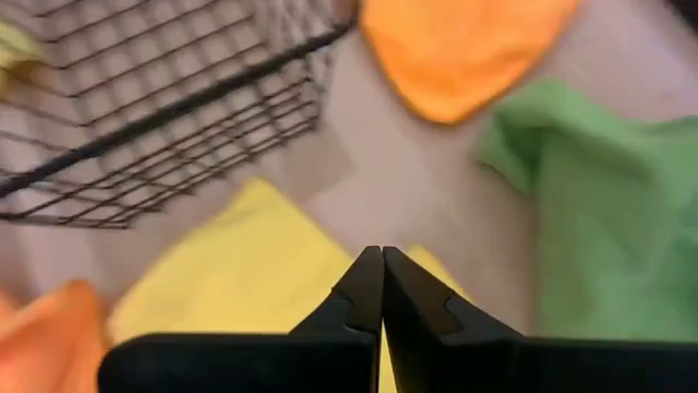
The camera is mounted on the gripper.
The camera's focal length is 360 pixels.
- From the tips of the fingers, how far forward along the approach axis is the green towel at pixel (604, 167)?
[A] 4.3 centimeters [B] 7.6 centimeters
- [B]
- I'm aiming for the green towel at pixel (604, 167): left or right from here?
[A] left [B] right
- [B]
